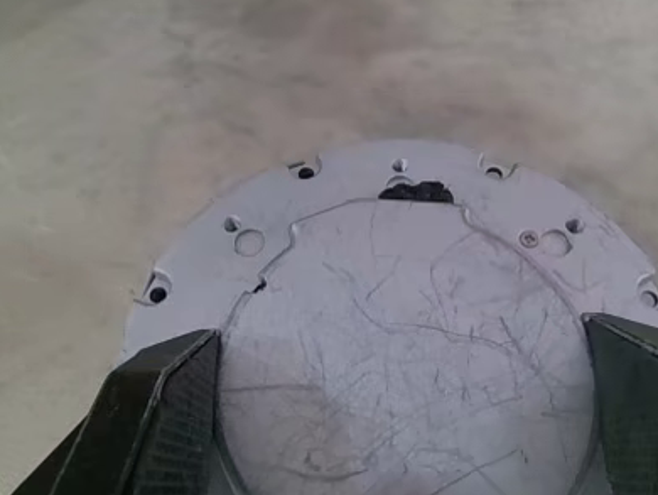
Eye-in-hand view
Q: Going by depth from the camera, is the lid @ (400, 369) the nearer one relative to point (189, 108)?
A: yes
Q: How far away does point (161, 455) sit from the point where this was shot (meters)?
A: 0.07
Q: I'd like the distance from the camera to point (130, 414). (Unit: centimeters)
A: 7
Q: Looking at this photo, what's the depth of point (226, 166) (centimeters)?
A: 18
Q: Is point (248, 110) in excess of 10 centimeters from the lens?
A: yes
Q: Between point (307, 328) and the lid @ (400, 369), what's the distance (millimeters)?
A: 16
